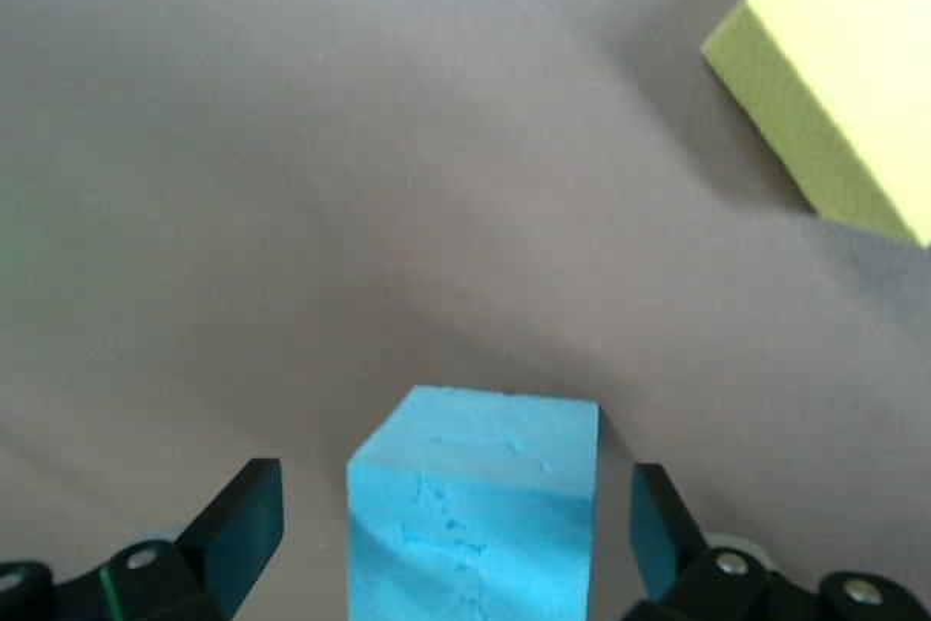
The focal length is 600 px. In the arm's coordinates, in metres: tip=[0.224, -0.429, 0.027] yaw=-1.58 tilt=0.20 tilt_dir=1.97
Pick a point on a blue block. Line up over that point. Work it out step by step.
Blue block: at (471, 488)
Spot straight below the gripper: (458, 493)
Error right in the image ≈ 0.009 m
Error up in the image ≈ 0.014 m
Image right, in the arm's axes = (cos(yaw), sin(yaw)) = (cos(-1.58), sin(-1.58)) = (-0.009, -1.000)
Image up, in the arm's axes = (-sin(yaw), cos(yaw)) = (1.000, -0.009)
Move = error right × image right + error up × image up = 0.009 × (-0.009, -1.000) + 0.014 × (1.000, -0.009) = (0.014, -0.009) m
Target = tip + move = (0.224, -0.429) + (0.014, -0.009) = (0.238, -0.438) m
Distance to move = √(0.014² + (-0.009)²) = 0.017 m
Lined up to begin with (within 0.02 m)? 0.017 < 0.02, so yes
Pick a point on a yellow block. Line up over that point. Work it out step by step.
Yellow block: at (850, 54)
Spot straight below the gripper: (458, 493)
Error right in the image ≈ 0.084 m
Error up in the image ≈ 0.109 m
Image right, in the arm's axes = (cos(yaw), sin(yaw)) = (cos(-1.58), sin(-1.58)) = (-0.009, -1.000)
Image up, in the arm's axes = (-sin(yaw), cos(yaw)) = (1.000, -0.009)
Move = error right × image right + error up × image up = 0.084 × (-0.009, -1.000) + 0.109 × (1.000, -0.009) = (0.108, -0.085) m
Target = tip + move = (0.224, -0.429) + (0.108, -0.085) = (0.332, -0.514) m
Distance to move = √(0.108² + (-0.085)²) = 0.137 m
Lined up to begin with (within 0.02 m)? 0.137 ≥ 0.02, so no
